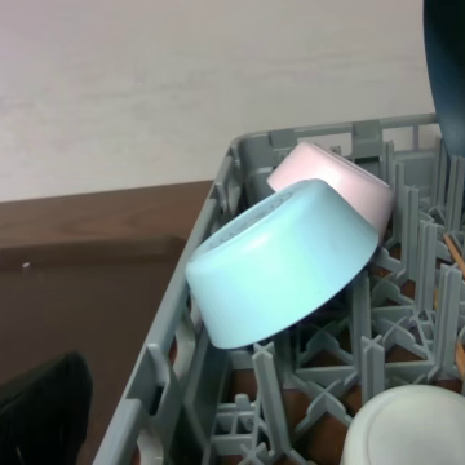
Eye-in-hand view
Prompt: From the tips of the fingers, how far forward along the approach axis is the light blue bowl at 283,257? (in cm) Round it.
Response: 11

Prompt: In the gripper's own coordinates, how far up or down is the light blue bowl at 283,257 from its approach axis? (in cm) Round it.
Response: down by 3

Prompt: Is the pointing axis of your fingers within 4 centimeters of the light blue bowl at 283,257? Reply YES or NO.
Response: YES

